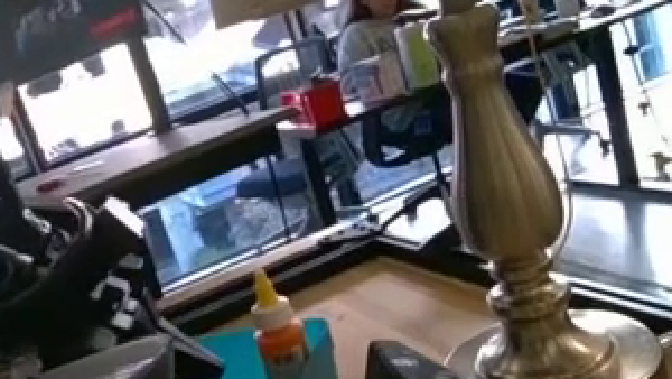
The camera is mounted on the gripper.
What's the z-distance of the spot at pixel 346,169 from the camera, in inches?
138.9 inches.
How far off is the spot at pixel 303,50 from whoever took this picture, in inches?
It's 144.1 inches away.
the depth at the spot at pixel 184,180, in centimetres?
The camera is 118.4 centimetres from the spot at pixel 184,180.
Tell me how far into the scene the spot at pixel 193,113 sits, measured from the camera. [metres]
Somewhere near 3.547 metres.
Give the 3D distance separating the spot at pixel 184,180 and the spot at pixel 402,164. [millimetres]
They're about 2356 millimetres apart.
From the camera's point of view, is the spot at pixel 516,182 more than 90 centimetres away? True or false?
False.
